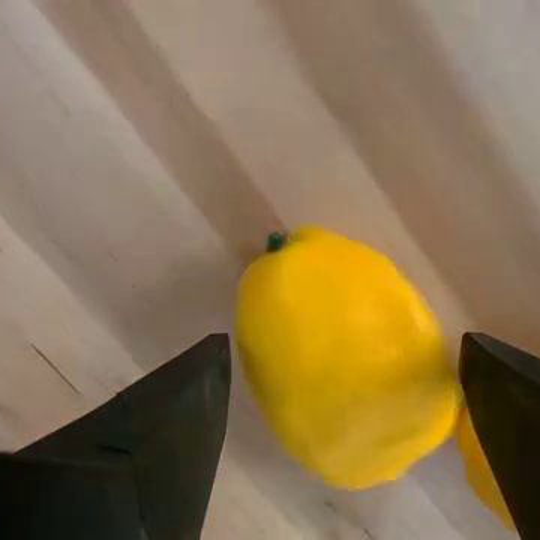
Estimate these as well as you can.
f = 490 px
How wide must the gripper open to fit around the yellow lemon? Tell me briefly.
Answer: The yellow lemon: about 4.4 cm.
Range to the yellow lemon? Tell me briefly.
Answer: Its depth is about 10.2 cm.
